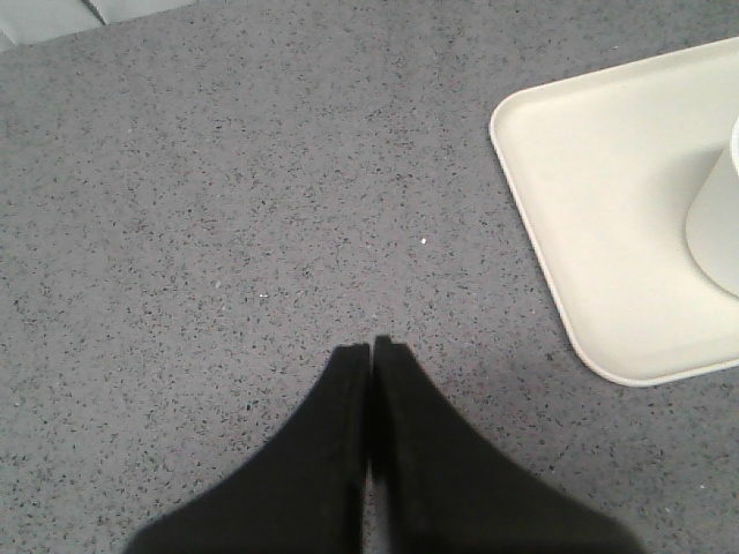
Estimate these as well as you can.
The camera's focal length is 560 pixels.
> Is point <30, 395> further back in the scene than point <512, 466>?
yep
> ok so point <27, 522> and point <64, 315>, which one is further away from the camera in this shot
point <64, 315>
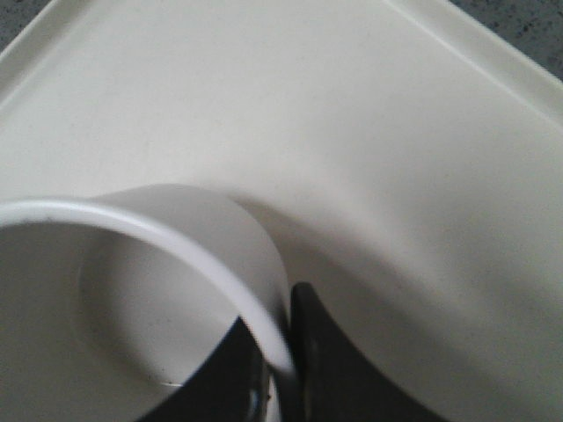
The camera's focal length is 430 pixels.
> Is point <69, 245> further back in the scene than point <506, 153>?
nope
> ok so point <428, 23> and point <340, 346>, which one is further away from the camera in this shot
point <428, 23>
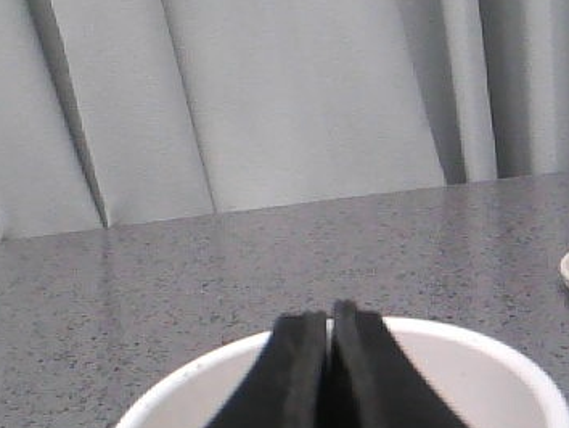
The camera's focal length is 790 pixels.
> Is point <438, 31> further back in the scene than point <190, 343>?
yep
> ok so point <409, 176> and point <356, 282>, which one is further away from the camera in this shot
point <409, 176>
